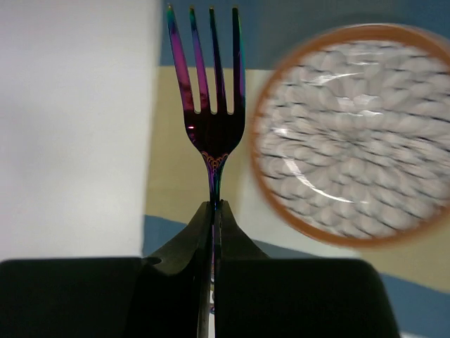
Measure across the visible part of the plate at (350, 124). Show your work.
Actual size ~ 20.3 cm
Opposite edges: (350, 27), (350, 246)
Size in the image = 246 - 27 = 219 px
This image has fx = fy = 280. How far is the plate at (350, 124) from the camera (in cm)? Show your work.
Distance = focal length * actual size / size in the image = 280 * 20.3 / 219 = 26.0 cm
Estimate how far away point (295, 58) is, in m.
0.263
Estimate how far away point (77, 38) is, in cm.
38.1
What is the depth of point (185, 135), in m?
0.341
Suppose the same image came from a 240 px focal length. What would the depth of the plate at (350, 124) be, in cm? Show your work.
Distance = focal length * actual size / size in the image = 240 * 20.3 / 219 = 22.2 cm
